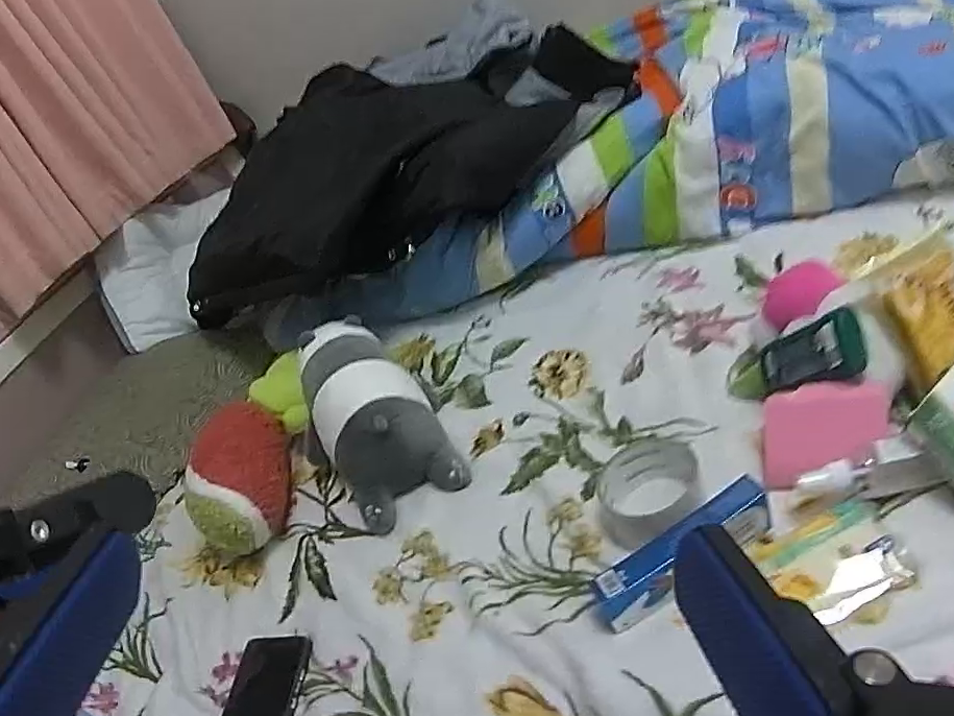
1. Trimming the picture from its right side, which would disappear sooner: the panda plush at (371, 412) or the tape roll?
The tape roll.
2. Which way does the pink block at (825, 423) slide in the picture if it's pulled toward the tape roll, right or left?
Left.
3. Suppose the gripper picks items starting from the bottom of the frame and working up. Which of the black phone or the pink block at (825, 423) does it pick first?
The black phone.
4. Viewed upside down, would the black phone look higher in the photo than the pink block at (825, 423)?
Yes.
